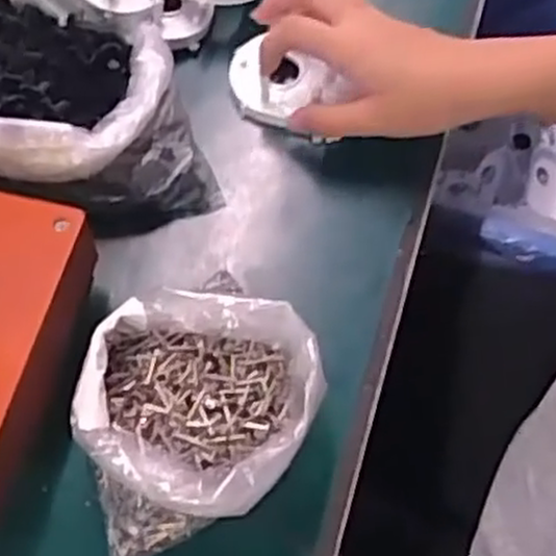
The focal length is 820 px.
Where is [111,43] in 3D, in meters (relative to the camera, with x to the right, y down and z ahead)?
(-0.100, -0.142, 0.481)

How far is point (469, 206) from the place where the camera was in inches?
30.28

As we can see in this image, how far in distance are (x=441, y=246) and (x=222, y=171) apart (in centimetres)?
23.0

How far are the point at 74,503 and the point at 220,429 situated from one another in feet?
0.302

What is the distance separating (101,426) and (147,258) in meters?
0.129

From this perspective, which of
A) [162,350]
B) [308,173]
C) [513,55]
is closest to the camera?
[162,350]

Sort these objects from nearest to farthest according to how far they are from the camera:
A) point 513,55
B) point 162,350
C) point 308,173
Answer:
point 162,350, point 513,55, point 308,173

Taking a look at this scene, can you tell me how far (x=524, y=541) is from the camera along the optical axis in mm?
417

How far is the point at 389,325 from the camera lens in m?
0.451

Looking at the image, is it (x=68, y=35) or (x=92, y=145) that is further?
(x=68, y=35)

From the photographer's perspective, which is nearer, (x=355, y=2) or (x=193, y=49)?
(x=355, y=2)

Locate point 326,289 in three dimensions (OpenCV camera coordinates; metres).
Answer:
(0.027, 0.007, 0.462)

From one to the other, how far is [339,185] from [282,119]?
54 millimetres

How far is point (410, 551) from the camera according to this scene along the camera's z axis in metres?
0.561

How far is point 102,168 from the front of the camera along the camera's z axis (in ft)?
1.424

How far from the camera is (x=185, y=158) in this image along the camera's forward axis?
46.3cm

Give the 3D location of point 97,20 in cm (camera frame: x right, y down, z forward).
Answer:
(-11.3, -16.1, 49.7)

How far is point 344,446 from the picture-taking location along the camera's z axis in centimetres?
42.2

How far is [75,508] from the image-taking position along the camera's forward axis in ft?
1.340

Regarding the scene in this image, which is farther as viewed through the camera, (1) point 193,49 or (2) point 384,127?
(1) point 193,49

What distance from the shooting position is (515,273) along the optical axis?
0.641 metres

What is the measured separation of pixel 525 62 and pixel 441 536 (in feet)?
1.031

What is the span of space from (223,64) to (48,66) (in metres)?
0.110
